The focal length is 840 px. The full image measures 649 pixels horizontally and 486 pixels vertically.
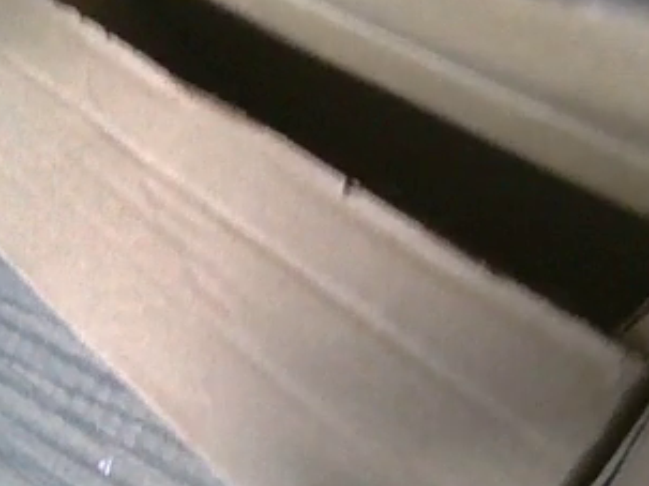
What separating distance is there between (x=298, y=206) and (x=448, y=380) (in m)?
0.036

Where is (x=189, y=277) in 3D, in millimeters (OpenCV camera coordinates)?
(-22, 6, 137)

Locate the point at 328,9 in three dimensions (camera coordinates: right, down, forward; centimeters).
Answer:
(0.1, -3.6, 13.4)

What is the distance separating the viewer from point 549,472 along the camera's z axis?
0.097 m

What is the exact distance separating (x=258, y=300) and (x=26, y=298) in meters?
0.207

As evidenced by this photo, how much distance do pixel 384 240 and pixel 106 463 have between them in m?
0.187

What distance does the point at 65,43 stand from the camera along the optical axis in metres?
0.166

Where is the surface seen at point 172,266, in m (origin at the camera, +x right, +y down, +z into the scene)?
(-0.025, 0.004, 0.139)

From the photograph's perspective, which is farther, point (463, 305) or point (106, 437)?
point (106, 437)

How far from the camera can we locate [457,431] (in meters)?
0.105

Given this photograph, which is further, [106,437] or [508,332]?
[106,437]

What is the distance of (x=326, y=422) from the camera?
4.58 inches

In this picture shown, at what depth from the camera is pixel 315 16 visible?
140 mm

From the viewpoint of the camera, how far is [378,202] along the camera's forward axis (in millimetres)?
119

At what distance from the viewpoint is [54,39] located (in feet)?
0.553

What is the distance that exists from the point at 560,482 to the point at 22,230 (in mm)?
115

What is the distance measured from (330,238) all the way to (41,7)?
0.090 m

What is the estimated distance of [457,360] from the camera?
107 mm

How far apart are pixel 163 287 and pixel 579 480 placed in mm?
74

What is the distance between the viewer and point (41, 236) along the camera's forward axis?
0.528 ft
